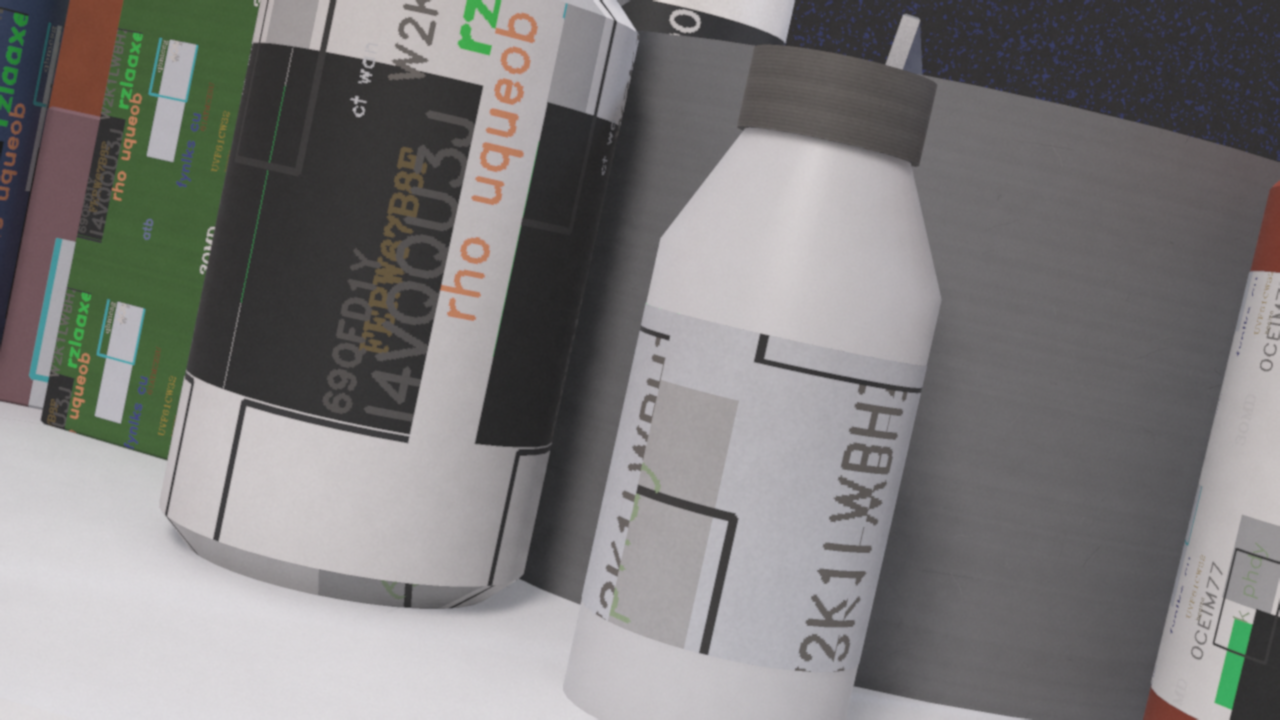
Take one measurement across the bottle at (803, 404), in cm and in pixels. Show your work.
True size ≈ 4.5 cm
Edges: (632, 367), (912, 429)
Size in the image = √((912 - 632)² + (429 - 367)²) = 287 px
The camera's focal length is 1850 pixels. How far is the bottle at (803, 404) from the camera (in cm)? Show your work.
Distance from the camera = focal length × true size / size in the image = 1850 × 4.5 / 287 = 29.0 cm
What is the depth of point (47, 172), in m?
0.461
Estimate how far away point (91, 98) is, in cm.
128.9
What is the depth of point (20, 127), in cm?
44.8
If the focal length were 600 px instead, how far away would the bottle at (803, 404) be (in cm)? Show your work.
Distance from the camera = focal length × true size / size in the image = 600 × 4.5 / 287 = 9.4 cm
